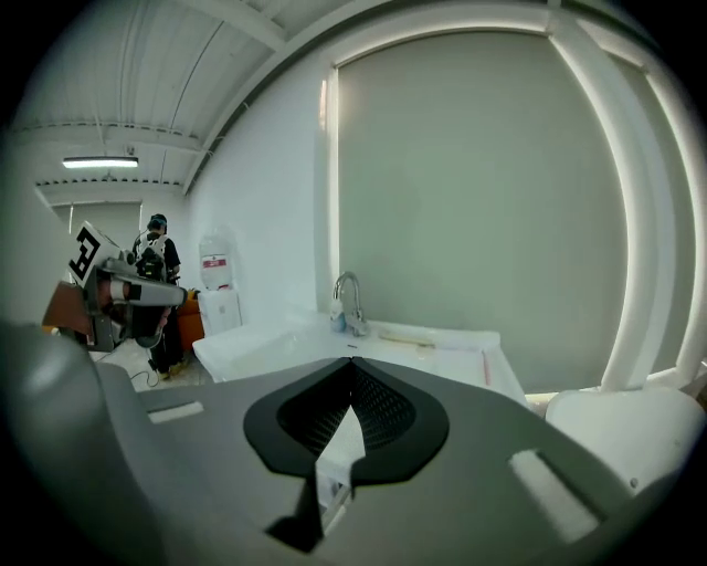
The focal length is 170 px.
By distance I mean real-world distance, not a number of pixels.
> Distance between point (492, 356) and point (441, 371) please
187 mm
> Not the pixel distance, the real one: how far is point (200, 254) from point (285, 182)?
1015 mm
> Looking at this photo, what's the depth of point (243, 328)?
669 mm
